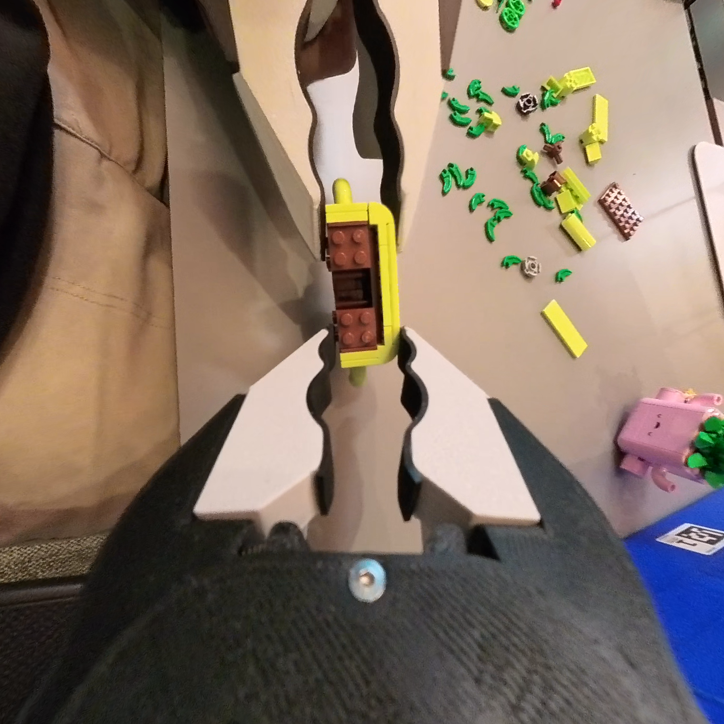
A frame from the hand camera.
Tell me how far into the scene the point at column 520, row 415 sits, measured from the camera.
That's 0.228m.
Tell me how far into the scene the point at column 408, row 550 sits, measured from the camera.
That's 0.188m.
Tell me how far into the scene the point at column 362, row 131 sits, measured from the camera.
That's 0.160m.
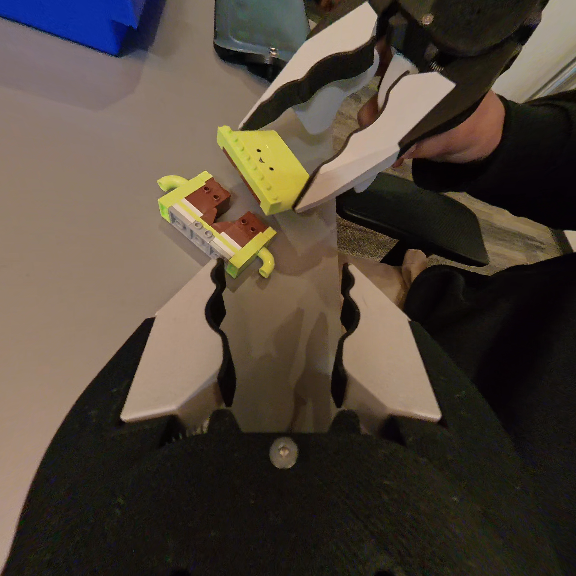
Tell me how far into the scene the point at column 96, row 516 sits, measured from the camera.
That's 0.042m.
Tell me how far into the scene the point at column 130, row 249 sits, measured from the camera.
That's 0.148m.
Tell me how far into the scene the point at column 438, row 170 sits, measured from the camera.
That's 0.237m.
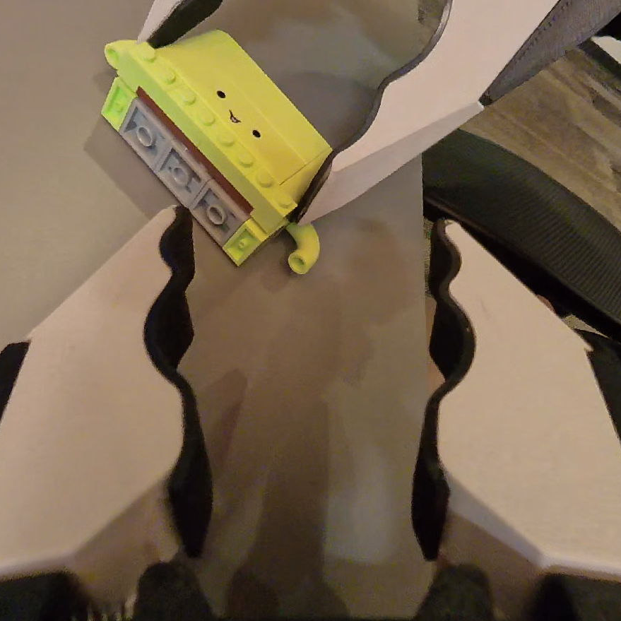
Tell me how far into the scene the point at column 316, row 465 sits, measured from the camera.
That's 0.171m.
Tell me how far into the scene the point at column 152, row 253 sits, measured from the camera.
That's 0.114m.
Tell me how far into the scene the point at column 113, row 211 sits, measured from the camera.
That's 0.167m.
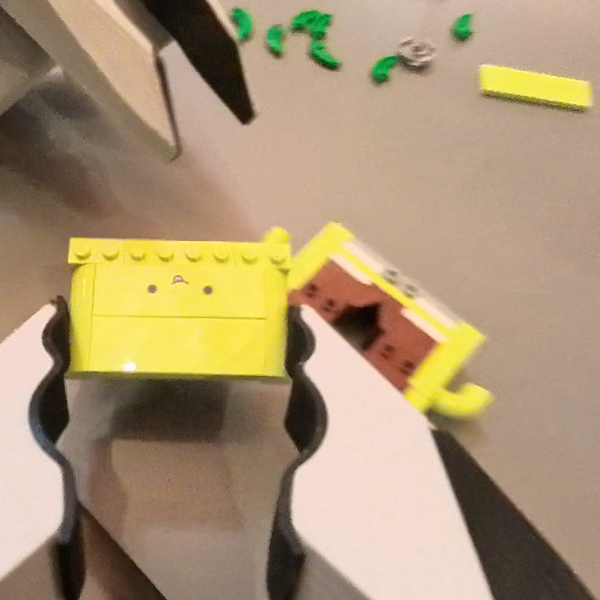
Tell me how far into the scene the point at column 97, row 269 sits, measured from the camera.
That's 0.141m.
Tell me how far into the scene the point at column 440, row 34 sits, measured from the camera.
That's 0.293m.
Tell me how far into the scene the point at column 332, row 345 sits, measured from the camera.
That's 0.116m.
